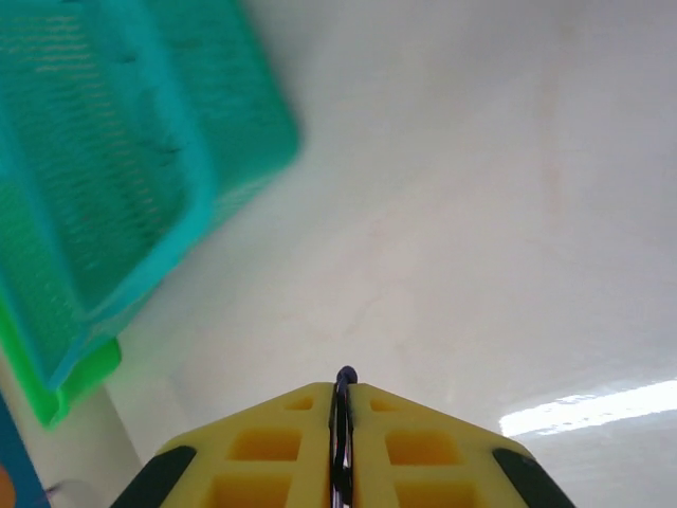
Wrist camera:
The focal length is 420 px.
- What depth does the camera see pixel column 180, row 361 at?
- 498 millimetres
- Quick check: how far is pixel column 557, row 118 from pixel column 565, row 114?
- 3 millimetres
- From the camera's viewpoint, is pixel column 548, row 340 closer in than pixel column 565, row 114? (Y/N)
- N
